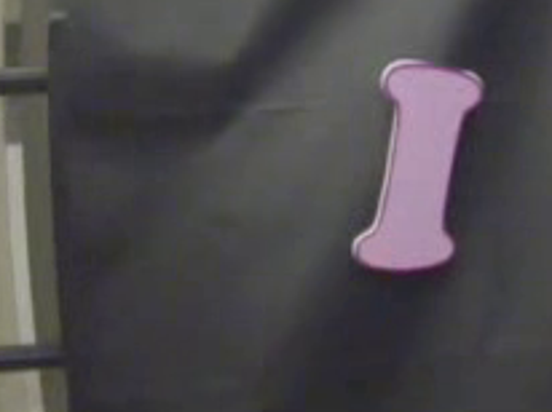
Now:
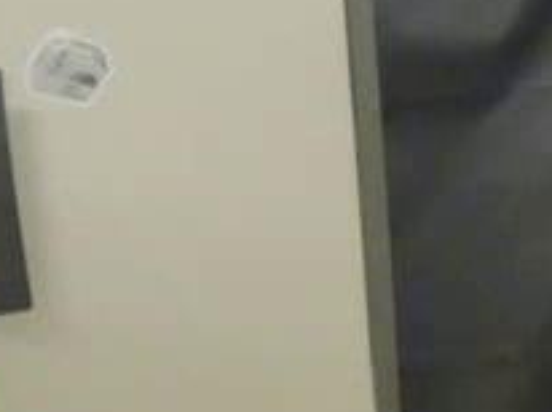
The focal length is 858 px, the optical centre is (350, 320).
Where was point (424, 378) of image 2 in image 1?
out of view
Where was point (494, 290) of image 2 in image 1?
[209, 322]
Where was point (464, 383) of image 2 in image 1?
out of view
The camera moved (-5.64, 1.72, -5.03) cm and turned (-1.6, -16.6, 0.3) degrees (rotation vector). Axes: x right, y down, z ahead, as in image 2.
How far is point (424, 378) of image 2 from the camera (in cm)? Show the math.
Same point in image 1: out of view, so can't triangulate
Depth by eye: about 115.3 cm
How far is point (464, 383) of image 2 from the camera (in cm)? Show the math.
Same point in image 1: out of view, so can't triangulate
Depth by eye: about 115.9 cm
